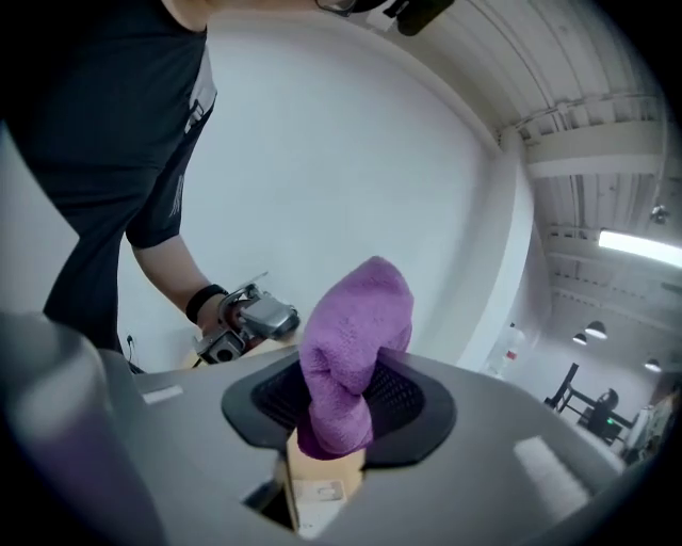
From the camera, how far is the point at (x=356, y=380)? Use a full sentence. Relative to the camera, the point at (x=356, y=380) sits at a depth of 7.9 centimeters.
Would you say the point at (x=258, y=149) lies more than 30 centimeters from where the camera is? yes
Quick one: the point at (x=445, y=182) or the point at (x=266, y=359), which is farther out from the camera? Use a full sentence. In this photo, of the point at (x=266, y=359) and the point at (x=445, y=182), the more distant one is the point at (x=445, y=182).
